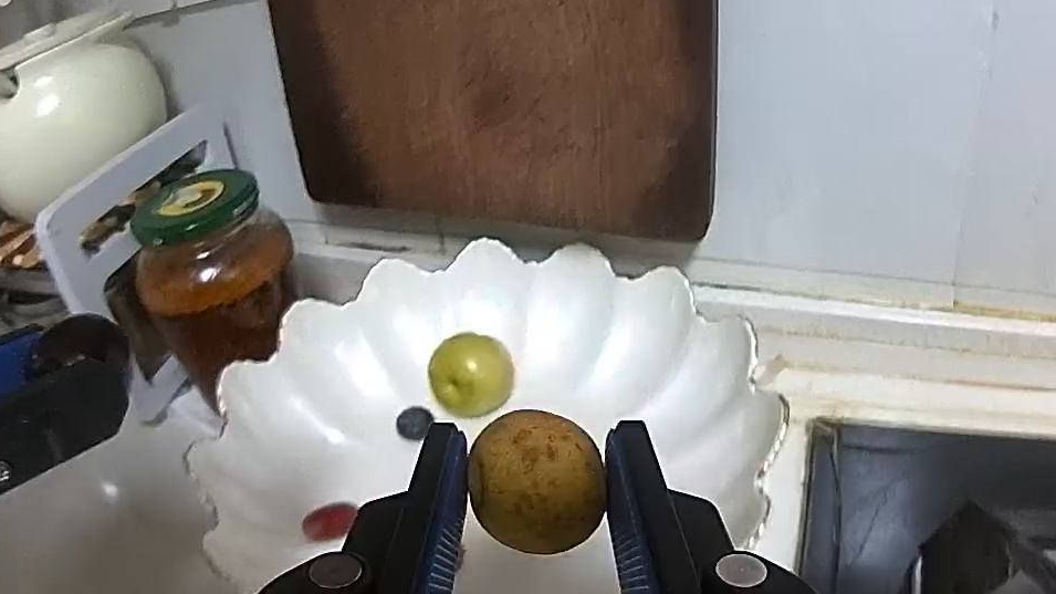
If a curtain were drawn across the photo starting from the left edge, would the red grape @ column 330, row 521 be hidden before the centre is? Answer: yes
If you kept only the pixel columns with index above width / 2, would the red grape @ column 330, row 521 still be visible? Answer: no
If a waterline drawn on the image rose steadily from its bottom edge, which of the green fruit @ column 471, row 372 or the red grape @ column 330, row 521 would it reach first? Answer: the red grape
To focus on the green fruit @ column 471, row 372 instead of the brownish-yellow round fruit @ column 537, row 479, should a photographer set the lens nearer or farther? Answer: farther
